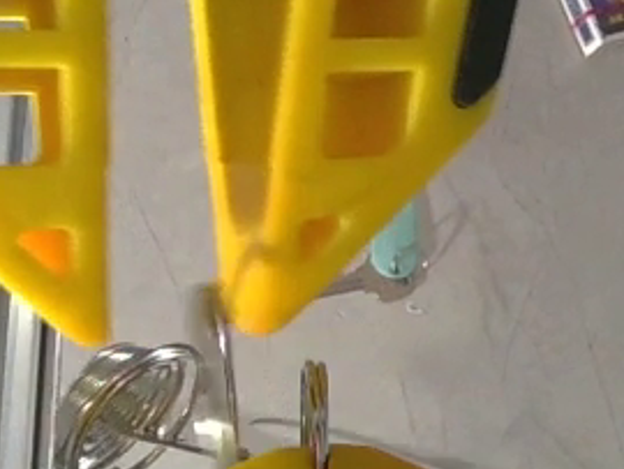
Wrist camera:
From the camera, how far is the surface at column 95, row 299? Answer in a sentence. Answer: From the lens, the surface at column 95, row 299 is about 9.6 cm away.
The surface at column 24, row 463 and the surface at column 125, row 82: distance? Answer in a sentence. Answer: The distance separating the surface at column 24, row 463 and the surface at column 125, row 82 is roughly 17.7 cm.
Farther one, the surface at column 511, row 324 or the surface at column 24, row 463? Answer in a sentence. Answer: Of the surface at column 511, row 324 and the surface at column 24, row 463, the more distant from the viewpoint is the surface at column 511, row 324.
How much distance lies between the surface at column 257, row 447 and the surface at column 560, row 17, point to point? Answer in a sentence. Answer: The actual distance between the surface at column 257, row 447 and the surface at column 560, row 17 is close to 28.0 cm.
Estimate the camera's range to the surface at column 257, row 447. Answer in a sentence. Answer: The range from the camera to the surface at column 257, row 447 is 40.8 cm.
